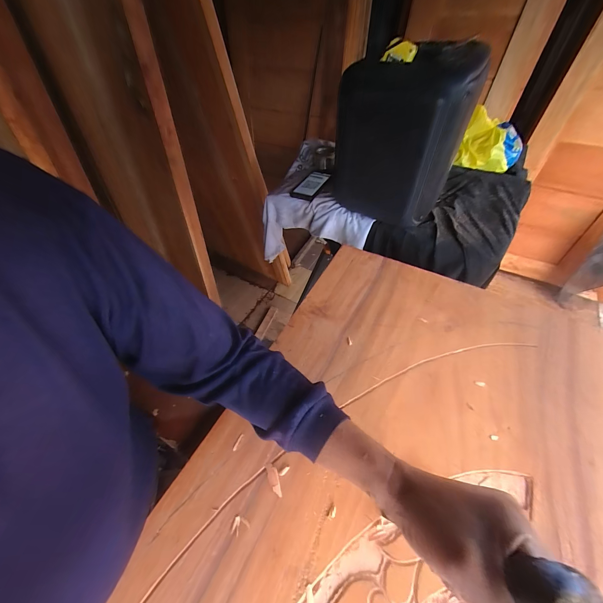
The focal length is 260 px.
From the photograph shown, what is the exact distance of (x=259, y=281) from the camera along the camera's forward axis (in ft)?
5.861

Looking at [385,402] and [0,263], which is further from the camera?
[385,402]

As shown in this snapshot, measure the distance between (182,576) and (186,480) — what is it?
3.62 inches

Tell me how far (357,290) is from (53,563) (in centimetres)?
51.3

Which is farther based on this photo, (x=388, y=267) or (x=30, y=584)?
(x=388, y=267)

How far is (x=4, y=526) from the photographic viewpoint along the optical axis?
167 millimetres

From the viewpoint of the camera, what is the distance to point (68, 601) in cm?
22.5

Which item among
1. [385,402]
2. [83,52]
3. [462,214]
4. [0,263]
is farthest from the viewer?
[462,214]

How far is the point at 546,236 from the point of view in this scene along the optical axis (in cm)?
155.8

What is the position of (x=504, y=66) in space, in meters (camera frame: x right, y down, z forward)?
(0.931, -1.078, 1.198)

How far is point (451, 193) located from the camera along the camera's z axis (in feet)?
2.500

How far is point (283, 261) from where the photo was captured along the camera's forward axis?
61.03 inches

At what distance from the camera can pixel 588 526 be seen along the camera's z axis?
0.307 metres

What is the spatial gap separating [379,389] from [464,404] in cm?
12.8

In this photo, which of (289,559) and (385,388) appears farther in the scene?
(385,388)

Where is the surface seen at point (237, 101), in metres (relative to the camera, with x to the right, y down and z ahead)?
(-0.200, -0.629, 0.821)

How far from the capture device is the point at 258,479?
34.9 cm

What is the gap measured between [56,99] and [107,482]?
2.794ft

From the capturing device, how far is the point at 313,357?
0.454 metres

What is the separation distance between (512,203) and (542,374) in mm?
491

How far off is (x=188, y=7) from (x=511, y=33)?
1345mm

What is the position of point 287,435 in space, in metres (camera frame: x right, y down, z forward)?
(-0.015, 0.142, 0.278)

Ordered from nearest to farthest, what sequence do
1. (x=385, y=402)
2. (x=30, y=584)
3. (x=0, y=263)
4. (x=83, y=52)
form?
(x=0, y=263) < (x=30, y=584) < (x=385, y=402) < (x=83, y=52)
